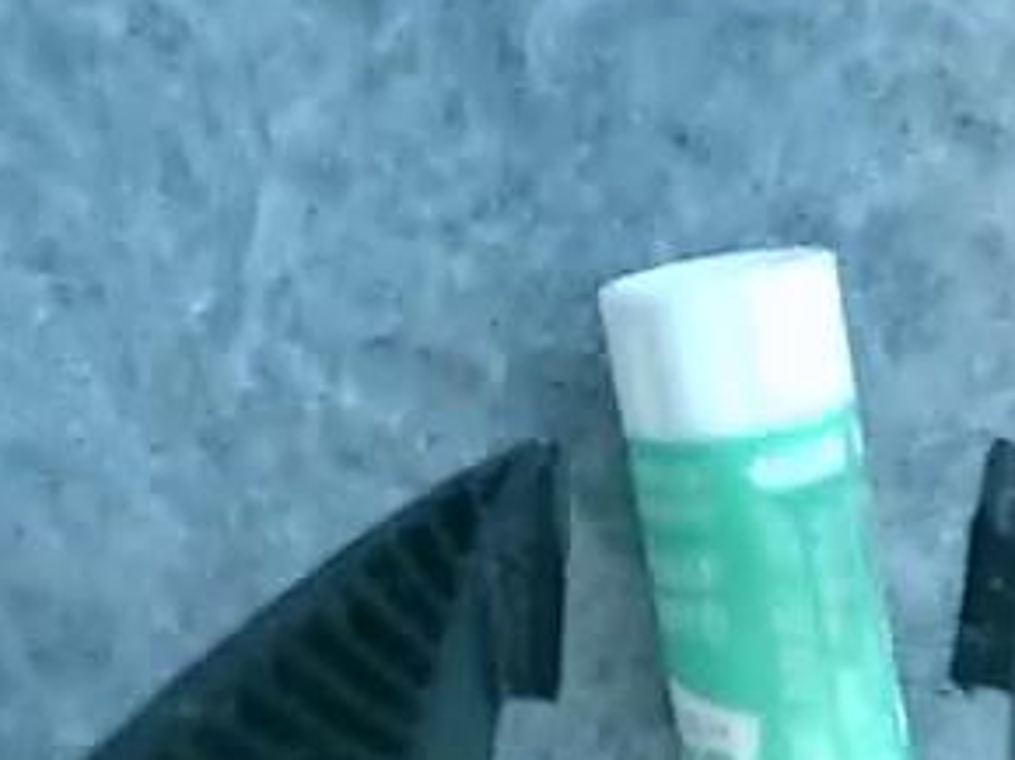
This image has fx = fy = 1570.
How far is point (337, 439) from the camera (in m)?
0.144
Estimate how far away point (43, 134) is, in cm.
14.3
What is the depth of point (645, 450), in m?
0.130
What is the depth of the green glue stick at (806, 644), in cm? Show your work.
True size: about 1.9 cm
Edges: (665, 667), (889, 631)
Size in pixels = sqrt((889 - 665)^2 + (667 - 631)^2) = 227 px
Depth = focal length * true size / size in pixels = 1570 * 1.9 / 227 = 13.1 cm
